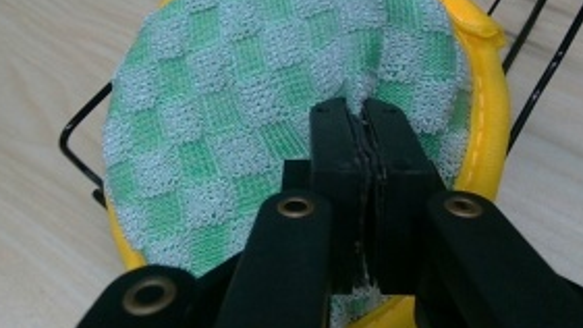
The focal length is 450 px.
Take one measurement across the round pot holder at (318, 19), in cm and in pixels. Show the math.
Real size: about 13.1 cm
Edge pixels: (104, 127), (493, 25)
Size in pixels = sqrt((493 - 104)^2 + (127 - 25)^2) = 402 px
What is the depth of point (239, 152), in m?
0.12
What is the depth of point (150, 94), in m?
0.14
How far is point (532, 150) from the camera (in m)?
0.21
